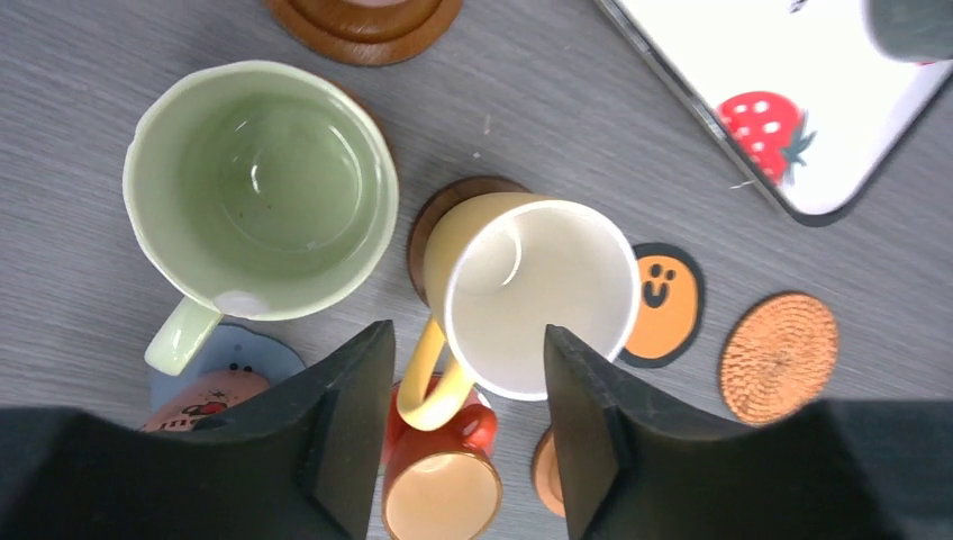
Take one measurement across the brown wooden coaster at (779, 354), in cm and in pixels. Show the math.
Real size ≈ 10.7 cm
Opposite edges: (729, 407), (828, 308)
Size in pixels = √((828 - 729)² + (407 - 308)²) = 140 px
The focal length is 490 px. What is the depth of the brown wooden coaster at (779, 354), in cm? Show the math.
Depth = focal length × real size / size in pixels = 490 × 10.7 / 140 = 37.5 cm
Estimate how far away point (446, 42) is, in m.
0.258
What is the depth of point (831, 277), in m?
0.368
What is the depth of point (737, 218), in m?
0.333
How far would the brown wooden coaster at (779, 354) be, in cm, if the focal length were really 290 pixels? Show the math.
Depth = focal length × real size / size in pixels = 290 × 10.7 / 140 = 22.2 cm
